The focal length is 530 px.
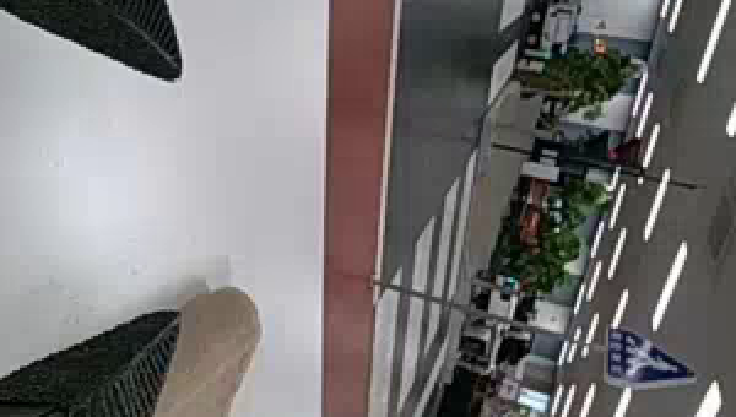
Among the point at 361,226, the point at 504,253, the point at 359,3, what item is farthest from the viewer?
the point at 504,253

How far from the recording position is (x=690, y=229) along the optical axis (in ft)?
20.498

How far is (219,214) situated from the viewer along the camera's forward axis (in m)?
0.406

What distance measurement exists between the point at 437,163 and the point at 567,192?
29.760ft

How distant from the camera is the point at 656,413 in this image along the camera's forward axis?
17.927ft

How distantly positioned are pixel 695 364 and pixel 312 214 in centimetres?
566.9

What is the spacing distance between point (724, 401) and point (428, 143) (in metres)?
3.142

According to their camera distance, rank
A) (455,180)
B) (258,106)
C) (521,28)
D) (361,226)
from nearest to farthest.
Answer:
(258,106) < (361,226) < (455,180) < (521,28)

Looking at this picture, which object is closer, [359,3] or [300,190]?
[300,190]

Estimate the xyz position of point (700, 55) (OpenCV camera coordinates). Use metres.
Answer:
(5.046, -2.327, 7.796)

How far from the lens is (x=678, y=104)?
868.7 cm

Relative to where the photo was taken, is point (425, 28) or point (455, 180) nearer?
point (425, 28)

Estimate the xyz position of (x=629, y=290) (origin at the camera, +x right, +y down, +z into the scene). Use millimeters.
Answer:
(4393, 1381, 8807)

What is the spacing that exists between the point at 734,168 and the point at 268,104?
6127 mm

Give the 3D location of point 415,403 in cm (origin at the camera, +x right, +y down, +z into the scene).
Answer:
(56.8, 229.5, 629.4)

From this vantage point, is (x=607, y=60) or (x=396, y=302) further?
(x=607, y=60)

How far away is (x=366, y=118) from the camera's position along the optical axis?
120.36 inches

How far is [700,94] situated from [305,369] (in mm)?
8498

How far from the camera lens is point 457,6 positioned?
14.021ft

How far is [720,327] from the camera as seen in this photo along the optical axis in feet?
15.156

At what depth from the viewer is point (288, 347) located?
0.572 meters

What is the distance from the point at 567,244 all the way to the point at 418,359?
654.1cm

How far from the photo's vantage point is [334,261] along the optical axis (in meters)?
3.132
